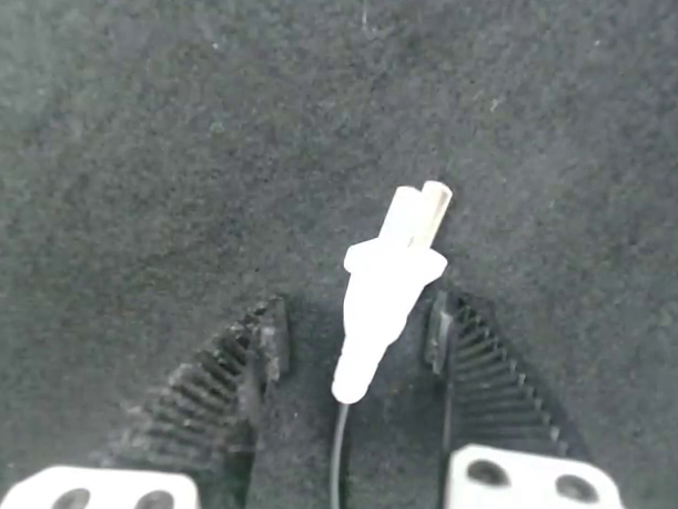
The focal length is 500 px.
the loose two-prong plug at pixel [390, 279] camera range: 4.2 in.
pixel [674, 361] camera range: 5.0 in.
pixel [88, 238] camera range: 4.5 in.
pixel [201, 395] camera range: 3.6 in.
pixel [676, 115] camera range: 4.3 in.
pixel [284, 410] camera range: 5.1 in.
